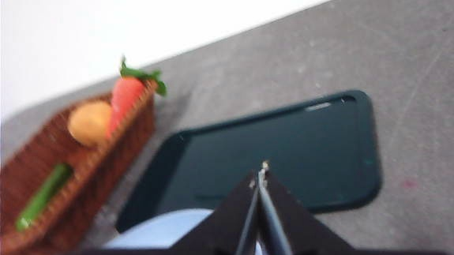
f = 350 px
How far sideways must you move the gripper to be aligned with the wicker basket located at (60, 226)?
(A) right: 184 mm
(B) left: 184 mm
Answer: B
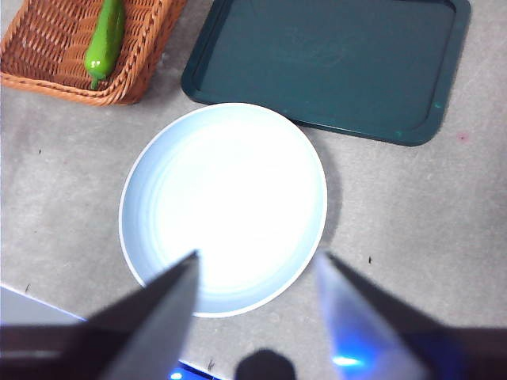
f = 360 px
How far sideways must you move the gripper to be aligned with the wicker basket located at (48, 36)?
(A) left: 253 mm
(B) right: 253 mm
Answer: A
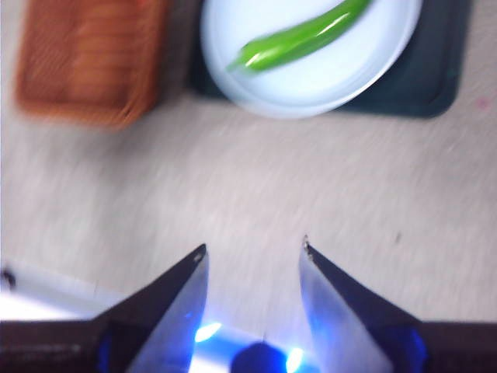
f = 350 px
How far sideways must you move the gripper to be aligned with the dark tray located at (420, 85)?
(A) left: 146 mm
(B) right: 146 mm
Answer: B
